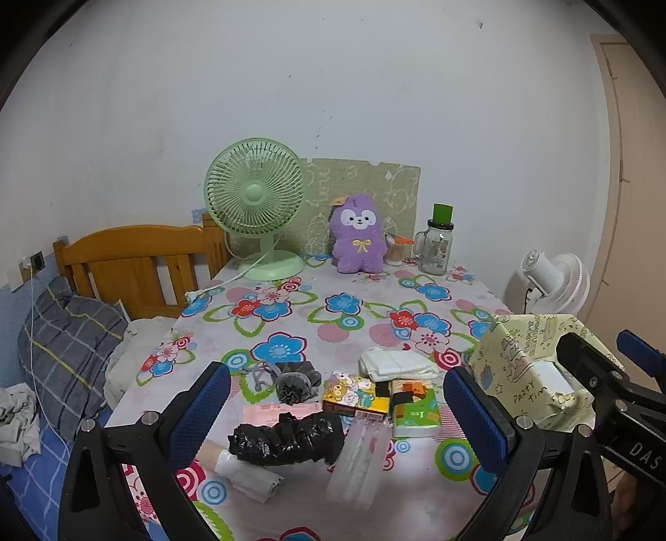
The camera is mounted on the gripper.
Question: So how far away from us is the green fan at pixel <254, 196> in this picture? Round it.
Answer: Around 46 cm.

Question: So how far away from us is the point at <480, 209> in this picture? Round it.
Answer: Around 71 cm.

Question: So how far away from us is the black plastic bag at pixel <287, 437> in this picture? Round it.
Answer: Around 21 cm.

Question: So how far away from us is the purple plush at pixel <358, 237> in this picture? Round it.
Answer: Around 62 cm.

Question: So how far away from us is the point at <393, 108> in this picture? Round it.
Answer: Around 58 cm.

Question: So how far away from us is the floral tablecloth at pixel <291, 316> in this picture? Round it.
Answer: Around 46 cm.

